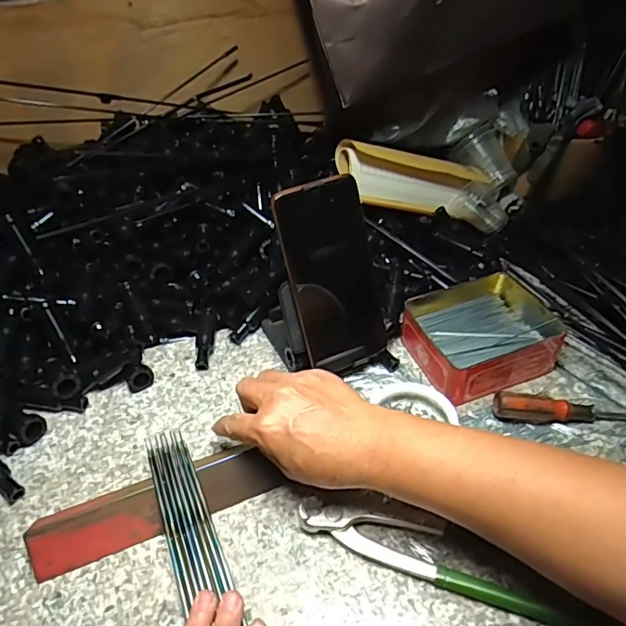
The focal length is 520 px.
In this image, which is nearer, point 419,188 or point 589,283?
point 589,283

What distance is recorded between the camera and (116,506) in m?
0.385

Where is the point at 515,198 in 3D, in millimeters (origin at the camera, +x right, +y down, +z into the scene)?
(280, -158, 716)

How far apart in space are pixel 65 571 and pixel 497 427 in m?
0.353

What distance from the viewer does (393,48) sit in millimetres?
565

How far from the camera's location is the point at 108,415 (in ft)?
1.547

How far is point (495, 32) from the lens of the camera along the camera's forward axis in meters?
0.672

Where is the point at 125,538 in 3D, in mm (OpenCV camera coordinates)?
(-138, 166, 382)

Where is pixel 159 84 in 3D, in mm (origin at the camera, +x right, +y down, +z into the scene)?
(-180, -269, 609)

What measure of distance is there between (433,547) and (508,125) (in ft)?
1.850

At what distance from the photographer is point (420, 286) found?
0.524 meters

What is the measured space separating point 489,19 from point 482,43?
0.093 ft

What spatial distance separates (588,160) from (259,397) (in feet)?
1.752

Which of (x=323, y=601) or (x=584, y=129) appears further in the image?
(x=584, y=129)

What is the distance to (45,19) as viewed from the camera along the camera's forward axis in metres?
0.546

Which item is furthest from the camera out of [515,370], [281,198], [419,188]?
[419,188]

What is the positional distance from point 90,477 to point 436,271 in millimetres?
378

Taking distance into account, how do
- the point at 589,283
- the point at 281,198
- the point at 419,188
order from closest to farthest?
1. the point at 281,198
2. the point at 589,283
3. the point at 419,188

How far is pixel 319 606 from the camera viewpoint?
34.5cm

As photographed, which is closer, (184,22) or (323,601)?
(323,601)

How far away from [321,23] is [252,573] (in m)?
0.523

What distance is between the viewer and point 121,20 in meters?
0.564

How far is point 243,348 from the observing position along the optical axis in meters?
0.529
